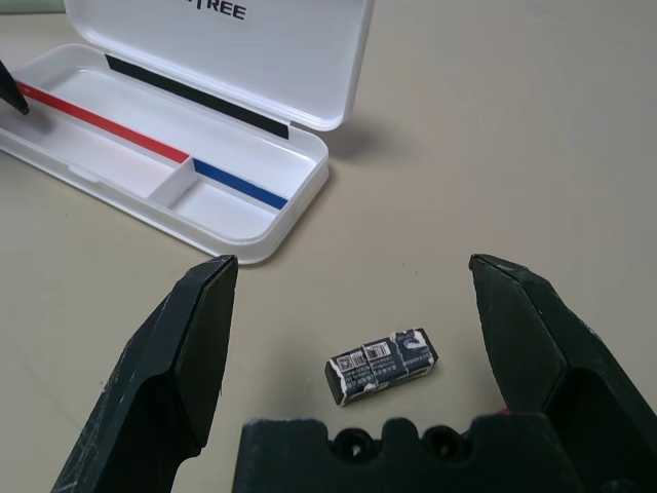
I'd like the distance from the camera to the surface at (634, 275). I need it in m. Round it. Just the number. 0.20
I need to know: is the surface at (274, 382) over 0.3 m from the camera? no
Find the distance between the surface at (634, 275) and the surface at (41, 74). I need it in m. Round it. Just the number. 0.36
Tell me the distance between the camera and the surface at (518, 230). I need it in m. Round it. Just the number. 0.22
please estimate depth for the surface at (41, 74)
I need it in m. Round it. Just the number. 0.25
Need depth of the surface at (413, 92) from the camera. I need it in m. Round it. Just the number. 0.28
